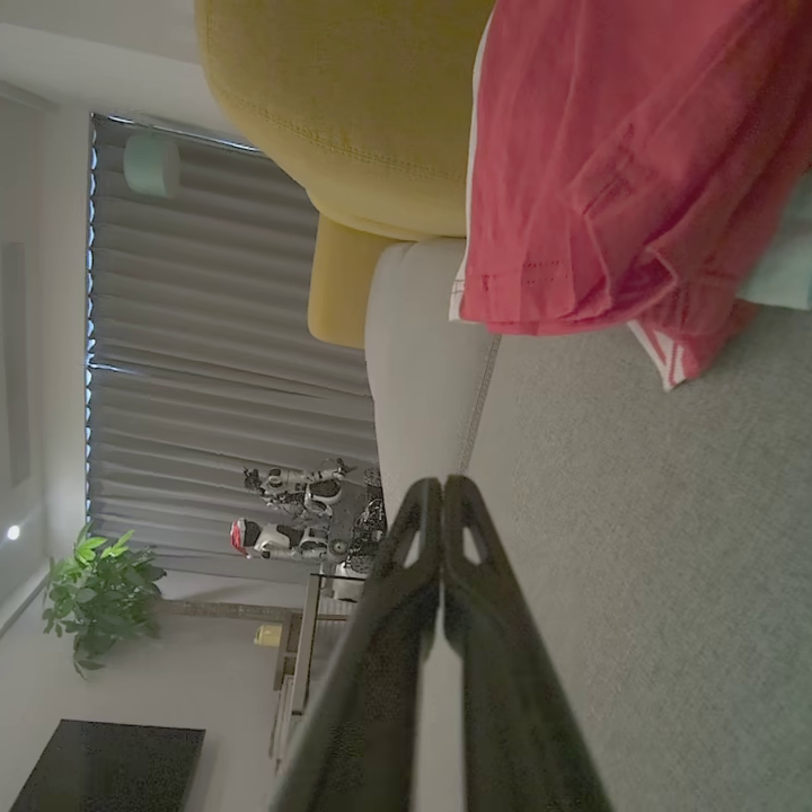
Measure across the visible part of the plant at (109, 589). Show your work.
Actual size ~ 74.3 cm
Endpoints: (55, 633), (153, 554)
Size in the image = sqrt((153 - 55)**2 + (633 - 554)**2) = 126 px
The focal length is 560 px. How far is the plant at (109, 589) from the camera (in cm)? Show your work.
Distance from the camera = focal length * actual size / size in the image = 560 * 74.3 / 126 = 330.2 cm
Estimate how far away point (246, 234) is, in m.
3.52
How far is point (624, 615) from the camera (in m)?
0.20
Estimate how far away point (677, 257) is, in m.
0.12
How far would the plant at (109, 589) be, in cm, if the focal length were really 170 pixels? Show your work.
Distance from the camera = focal length * actual size / size in the image = 170 * 74.3 / 126 = 100.2 cm
